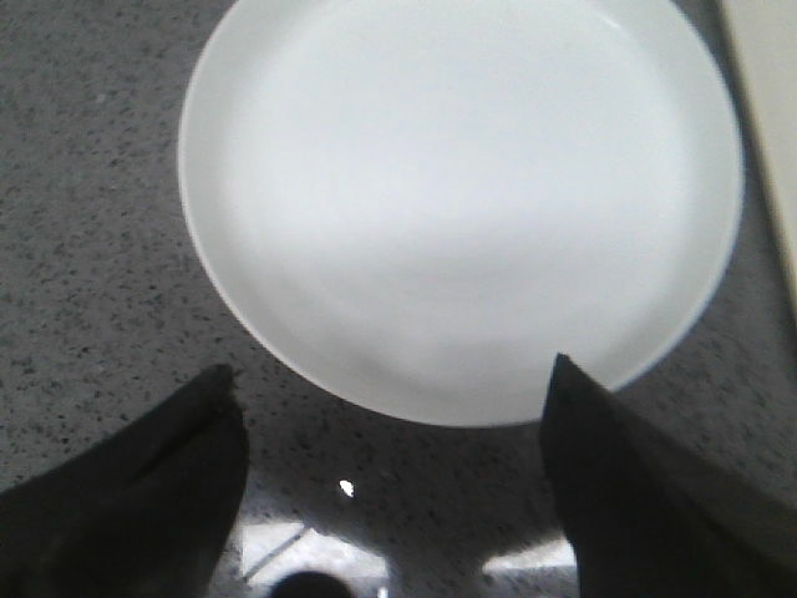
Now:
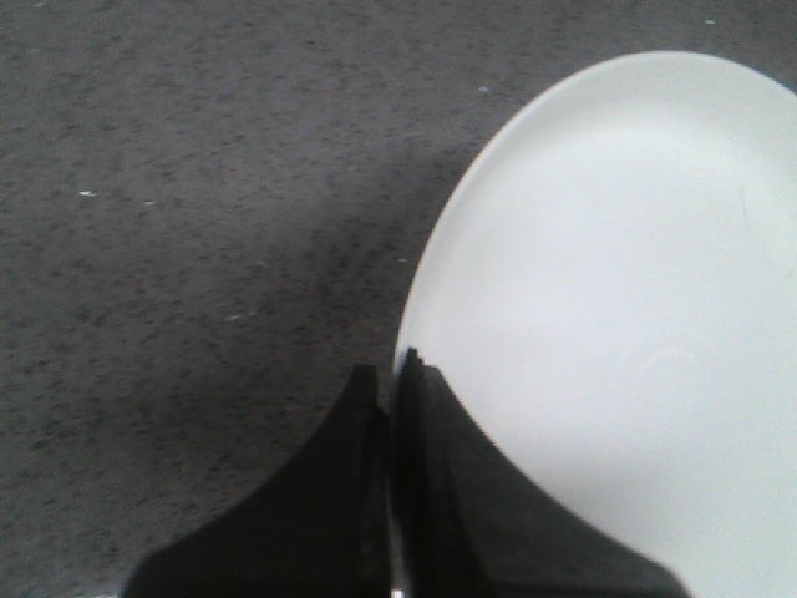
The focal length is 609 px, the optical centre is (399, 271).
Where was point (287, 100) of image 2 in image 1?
out of view
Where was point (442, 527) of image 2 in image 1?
on the gripper
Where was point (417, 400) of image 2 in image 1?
on the gripper
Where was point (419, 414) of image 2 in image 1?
on the gripper
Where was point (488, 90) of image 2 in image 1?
out of view
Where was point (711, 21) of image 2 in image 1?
out of view
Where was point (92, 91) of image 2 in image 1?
out of view
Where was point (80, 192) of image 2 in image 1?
out of view
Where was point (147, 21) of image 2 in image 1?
out of view
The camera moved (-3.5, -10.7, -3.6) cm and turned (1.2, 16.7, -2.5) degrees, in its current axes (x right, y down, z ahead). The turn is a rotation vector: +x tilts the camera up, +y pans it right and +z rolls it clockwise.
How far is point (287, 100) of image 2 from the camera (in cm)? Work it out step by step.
Match in image 1: out of view, so can't triangulate
Depth ≈ 28.9 cm
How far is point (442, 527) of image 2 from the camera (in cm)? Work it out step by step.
Match in image 1: it moves with the camera, so can't triangulate
Depth ≈ 7.3 cm
